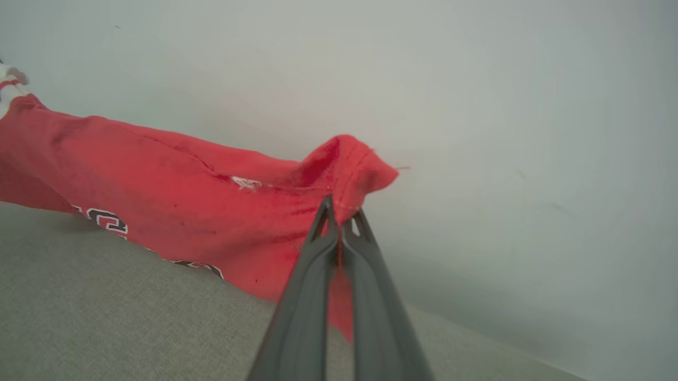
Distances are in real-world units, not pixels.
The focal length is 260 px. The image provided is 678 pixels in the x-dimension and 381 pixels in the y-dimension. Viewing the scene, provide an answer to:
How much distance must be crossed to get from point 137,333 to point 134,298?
0.117ft

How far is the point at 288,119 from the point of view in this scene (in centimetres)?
35.4

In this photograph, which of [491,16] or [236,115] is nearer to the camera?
[491,16]

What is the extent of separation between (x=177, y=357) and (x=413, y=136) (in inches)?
12.14

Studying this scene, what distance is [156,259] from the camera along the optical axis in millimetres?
271

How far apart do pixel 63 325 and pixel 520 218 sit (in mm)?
471

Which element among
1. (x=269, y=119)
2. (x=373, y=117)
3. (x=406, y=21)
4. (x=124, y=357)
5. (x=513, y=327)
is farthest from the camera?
(x=513, y=327)

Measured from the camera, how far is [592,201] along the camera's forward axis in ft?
0.868

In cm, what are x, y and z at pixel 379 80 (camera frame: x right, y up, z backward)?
(4.6, 11.6, -28.0)

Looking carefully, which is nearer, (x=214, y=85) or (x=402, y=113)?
(x=402, y=113)

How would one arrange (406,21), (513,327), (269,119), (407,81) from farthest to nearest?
(513,327) > (269,119) > (407,81) > (406,21)

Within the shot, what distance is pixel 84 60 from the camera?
45.3 cm

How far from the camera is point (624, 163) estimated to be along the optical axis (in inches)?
9.20

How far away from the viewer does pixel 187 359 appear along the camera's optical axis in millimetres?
200

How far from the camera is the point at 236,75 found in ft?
1.131

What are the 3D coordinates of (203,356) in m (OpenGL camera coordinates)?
(-0.107, -0.136, -0.203)

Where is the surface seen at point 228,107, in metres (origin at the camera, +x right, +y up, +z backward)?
(-0.160, 0.119, -0.382)

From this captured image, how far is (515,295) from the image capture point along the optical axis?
0.375 metres

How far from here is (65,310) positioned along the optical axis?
216 millimetres

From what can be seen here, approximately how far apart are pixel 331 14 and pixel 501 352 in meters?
0.384

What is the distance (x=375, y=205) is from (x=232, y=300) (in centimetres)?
22.4

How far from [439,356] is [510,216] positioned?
18.7 cm
